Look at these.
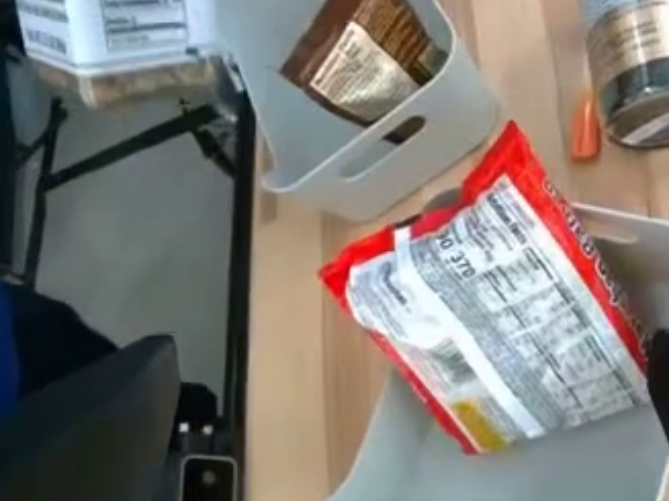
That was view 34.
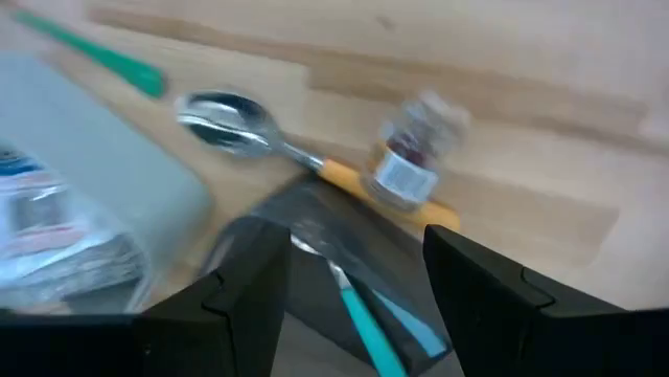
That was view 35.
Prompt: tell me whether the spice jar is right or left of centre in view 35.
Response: right

